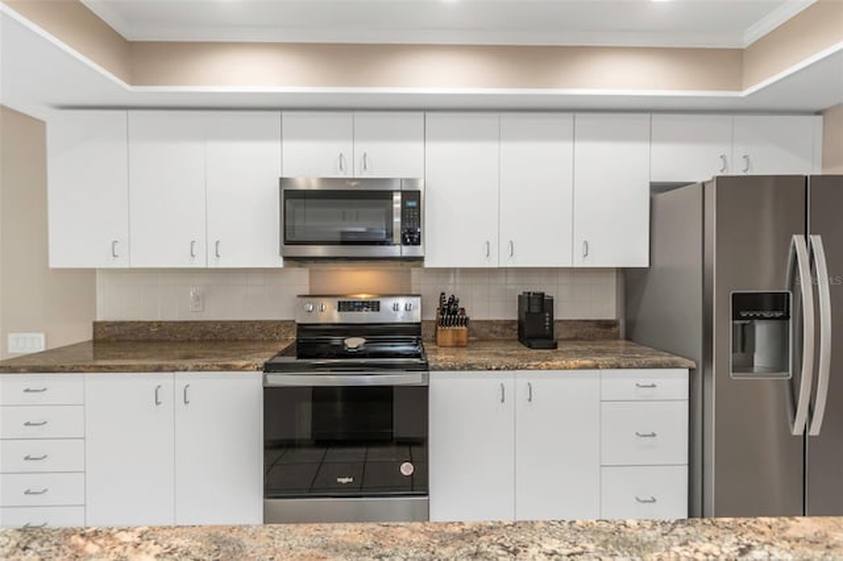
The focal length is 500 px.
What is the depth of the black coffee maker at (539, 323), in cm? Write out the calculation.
Endpoints: (537, 291), (537, 348)
Real size: about 32.0 cm
Apparent size = 348 - 291 = 57 px
Depth = focal length * real size / apparent size = 500 * 32.0 / 57 = 280.7 cm
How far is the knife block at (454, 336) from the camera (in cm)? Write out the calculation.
Endpoints: (435, 336), (468, 337)
Real size: about 18.4 cm
Apparent size = sqrt((468 - 435)^2 + (337 - 336)^2) = 33 px
Depth = focal length * real size / apparent size = 500 * 18.4 / 33 = 278.8 cm
